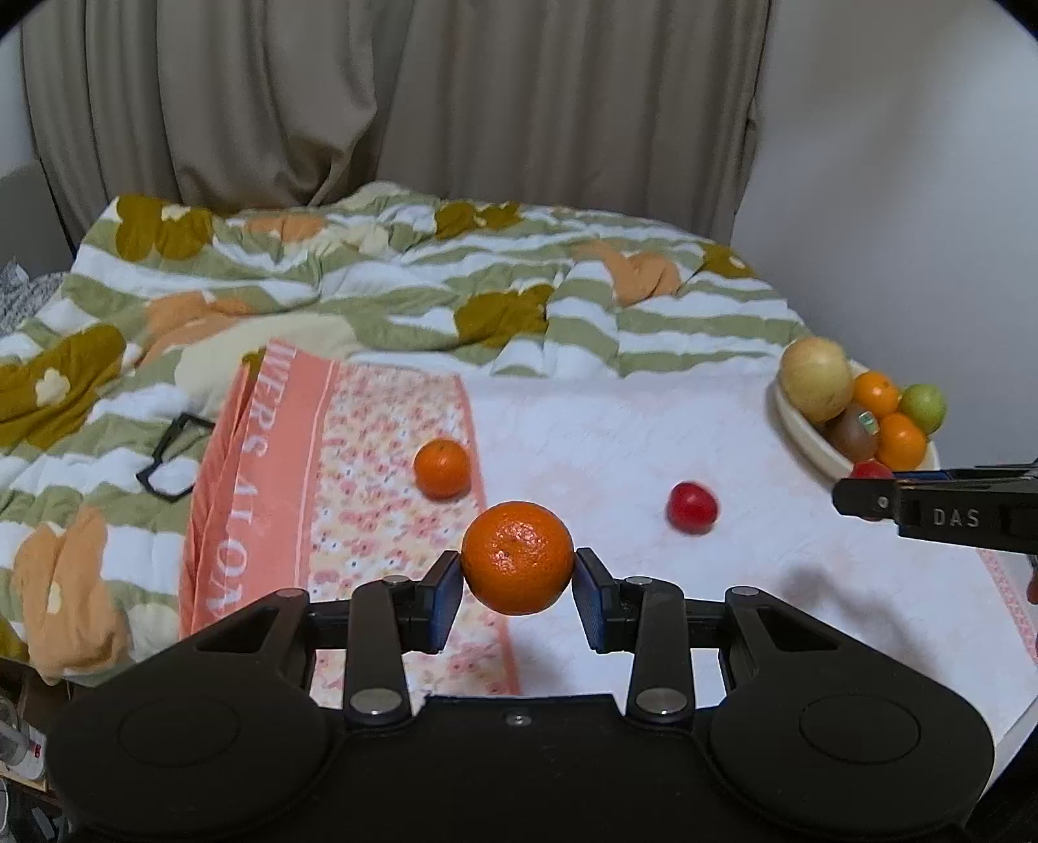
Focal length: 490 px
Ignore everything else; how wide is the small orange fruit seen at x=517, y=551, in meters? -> 0.034
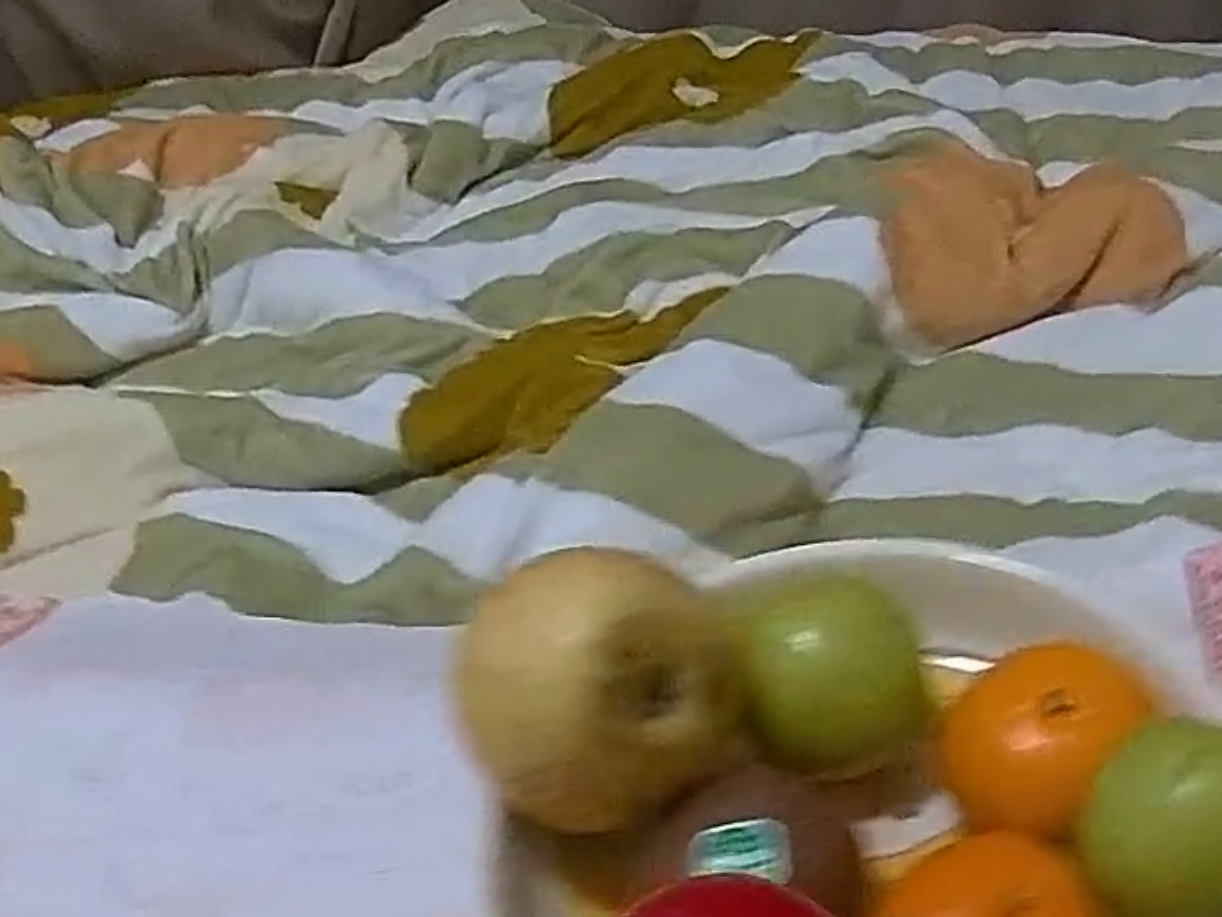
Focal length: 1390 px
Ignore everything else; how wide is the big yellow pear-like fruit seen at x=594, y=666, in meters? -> 0.068
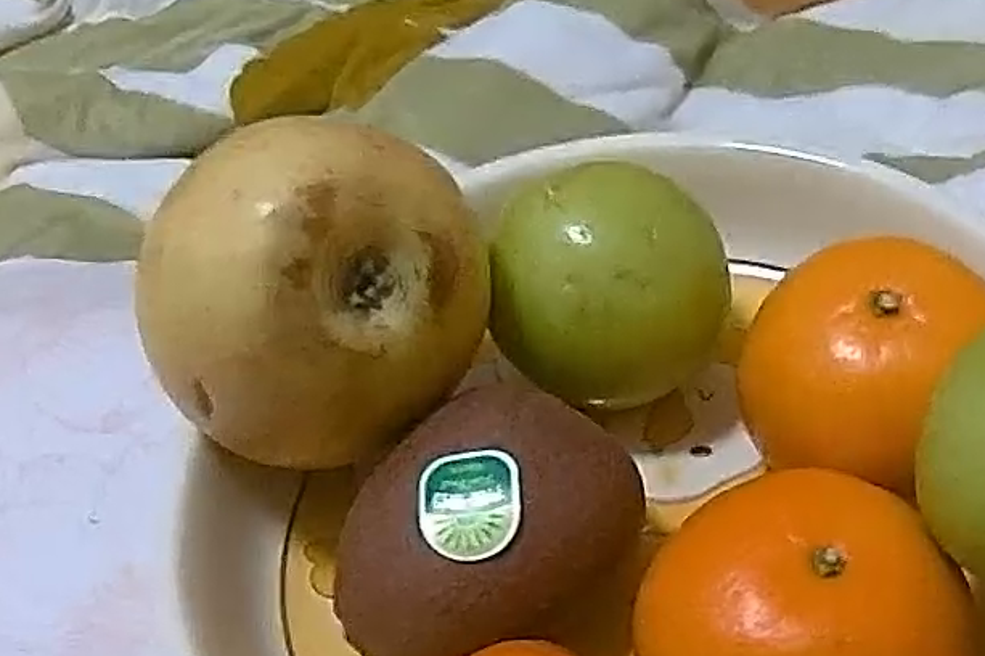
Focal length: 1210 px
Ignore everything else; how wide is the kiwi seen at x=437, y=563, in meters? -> 0.042
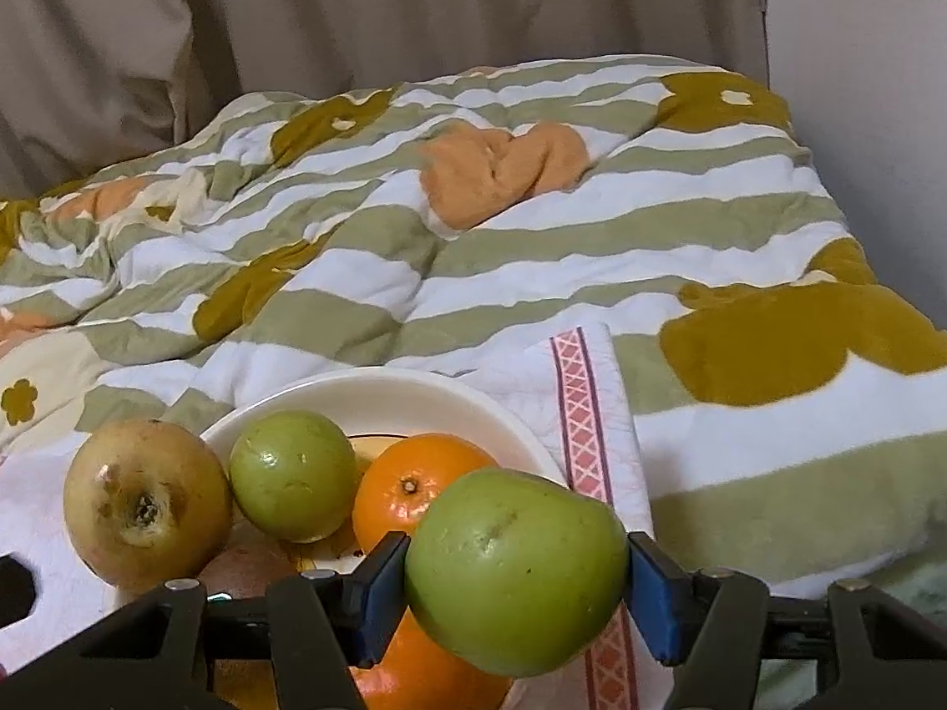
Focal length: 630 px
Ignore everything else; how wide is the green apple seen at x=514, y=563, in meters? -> 0.042
